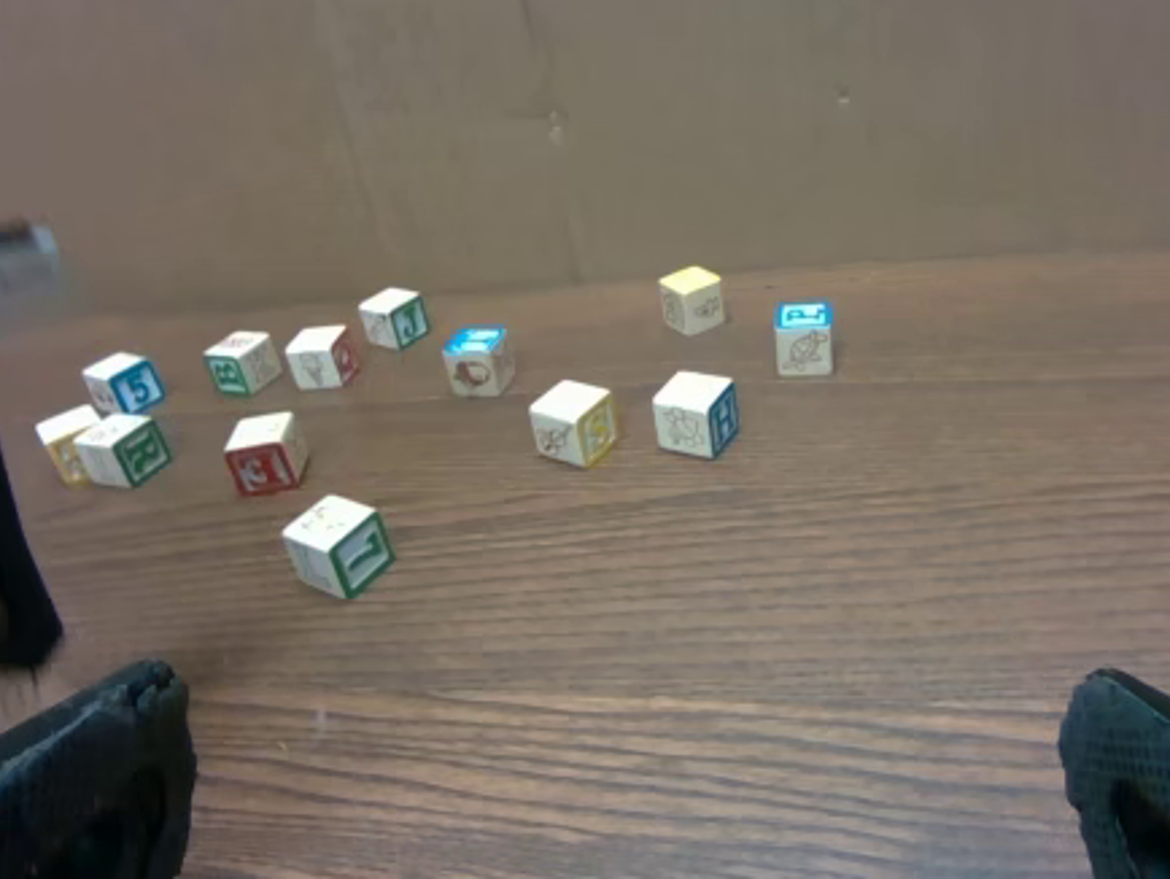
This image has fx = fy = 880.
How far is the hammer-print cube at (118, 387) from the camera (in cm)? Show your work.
True span: about 4.0 cm
Edges: (93, 400), (153, 370)
Span in the image = sqrt((153 - 93)^2 + (400 - 370)^2) = 67 px
Distance from the camera = focal length * true span / span in the image = 880 * 4.0 / 67 = 52.5 cm
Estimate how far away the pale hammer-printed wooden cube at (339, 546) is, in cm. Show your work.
True span: about 4.3 cm
Edges: (299, 577), (379, 517)
Span in the image = sqrt((379 - 299)^2 + (577 - 517)^2) = 100 px
Distance from the camera = focal length * true span / span in the image = 880 * 4.3 / 100 = 37.8 cm
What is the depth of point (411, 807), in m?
0.284
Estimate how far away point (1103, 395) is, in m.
0.431
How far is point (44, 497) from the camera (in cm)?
48.5
